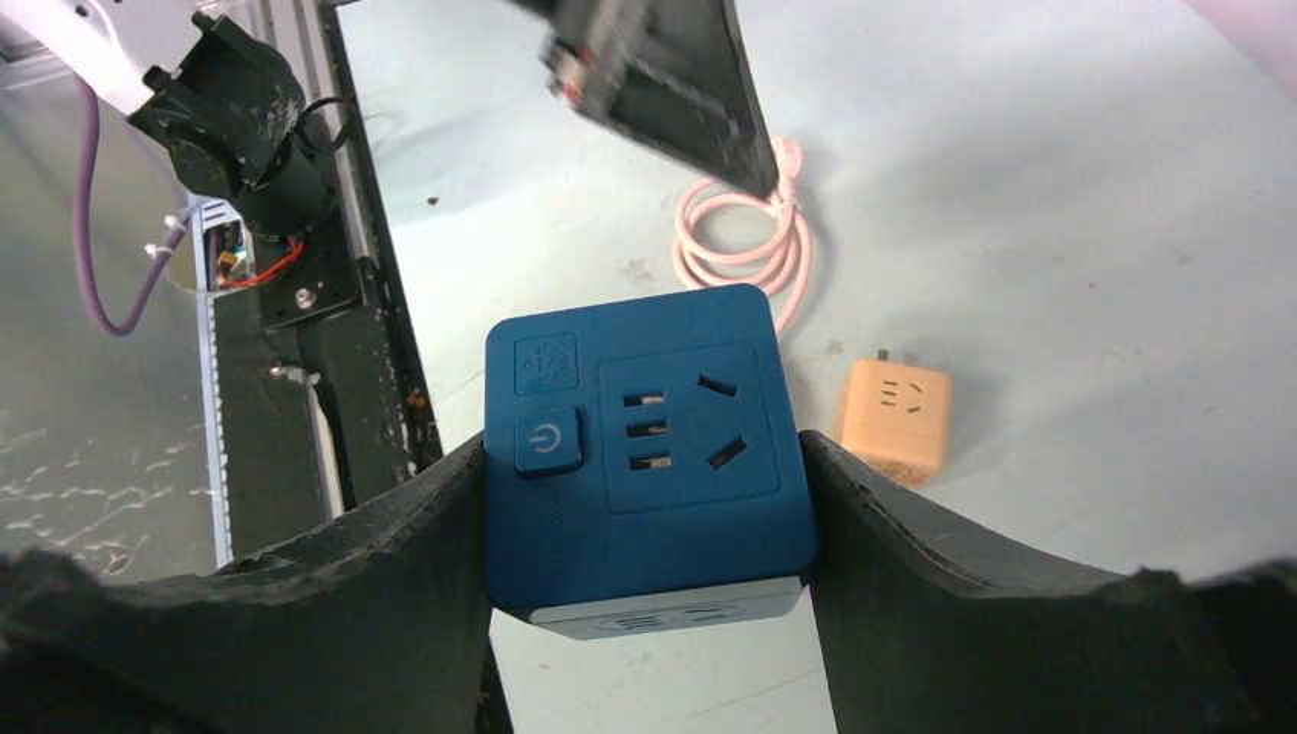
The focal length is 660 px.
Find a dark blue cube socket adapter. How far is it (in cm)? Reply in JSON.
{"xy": [650, 520], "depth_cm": 11.4}
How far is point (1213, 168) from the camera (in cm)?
49.0
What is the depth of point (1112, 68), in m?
0.54
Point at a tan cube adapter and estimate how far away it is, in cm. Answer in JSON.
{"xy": [893, 409], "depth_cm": 36.4}
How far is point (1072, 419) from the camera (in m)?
0.41
